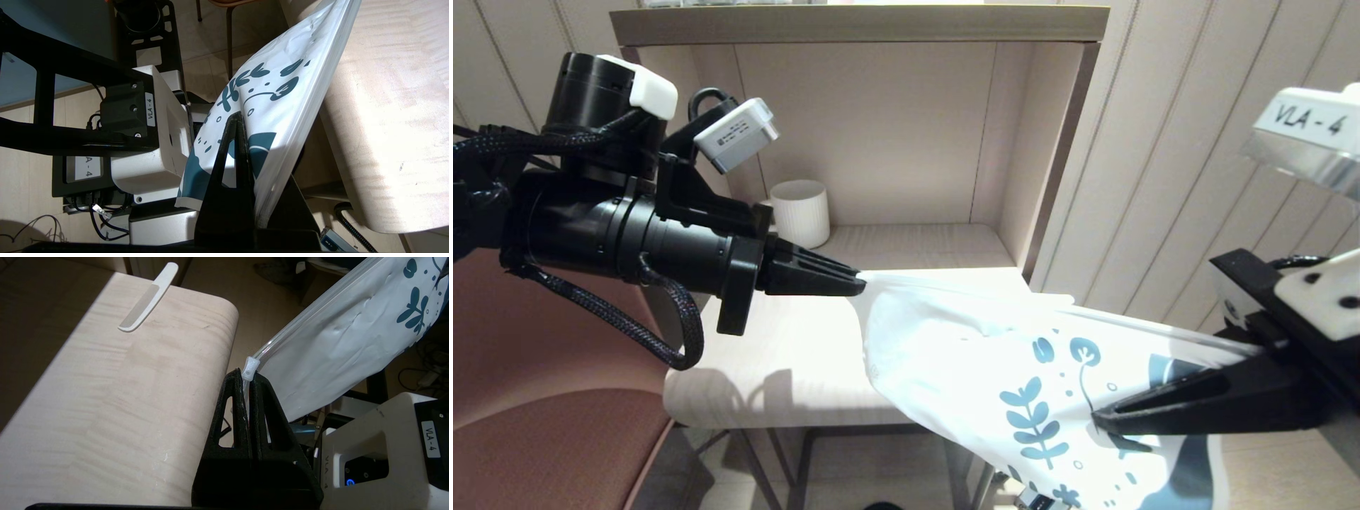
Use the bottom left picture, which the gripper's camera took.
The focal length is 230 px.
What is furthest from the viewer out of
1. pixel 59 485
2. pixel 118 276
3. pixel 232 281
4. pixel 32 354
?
pixel 232 281

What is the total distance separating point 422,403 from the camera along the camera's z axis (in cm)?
26.0

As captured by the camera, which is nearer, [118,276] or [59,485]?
[59,485]

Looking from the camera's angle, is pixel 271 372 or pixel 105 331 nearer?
pixel 271 372

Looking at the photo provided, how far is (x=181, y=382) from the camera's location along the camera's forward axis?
0.968ft

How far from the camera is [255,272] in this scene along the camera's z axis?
163.5cm

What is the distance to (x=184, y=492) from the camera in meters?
0.242

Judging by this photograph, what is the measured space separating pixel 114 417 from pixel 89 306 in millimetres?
186

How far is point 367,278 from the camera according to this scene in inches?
5.49

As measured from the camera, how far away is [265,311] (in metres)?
1.477

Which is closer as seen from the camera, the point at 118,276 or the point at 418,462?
the point at 418,462

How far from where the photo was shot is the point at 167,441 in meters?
0.258

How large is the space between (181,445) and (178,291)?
0.819 feet

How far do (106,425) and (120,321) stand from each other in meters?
0.157

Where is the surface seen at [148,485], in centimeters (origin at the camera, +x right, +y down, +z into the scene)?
(-7.9, 10.1, 23.4)

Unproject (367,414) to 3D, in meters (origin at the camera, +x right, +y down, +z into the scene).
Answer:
(0.227, 0.043, 0.355)

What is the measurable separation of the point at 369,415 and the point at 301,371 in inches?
10.69

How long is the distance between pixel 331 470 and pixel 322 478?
3.7cm

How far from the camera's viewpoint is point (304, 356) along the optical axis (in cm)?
14.6

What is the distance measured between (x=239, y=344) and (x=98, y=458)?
1.153 metres

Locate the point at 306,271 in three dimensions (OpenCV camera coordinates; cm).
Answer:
(49.5, -70.1, 135.7)

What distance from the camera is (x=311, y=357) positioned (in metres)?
0.147

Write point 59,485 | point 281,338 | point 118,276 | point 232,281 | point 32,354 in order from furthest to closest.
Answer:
1. point 232,281
2. point 118,276
3. point 32,354
4. point 59,485
5. point 281,338
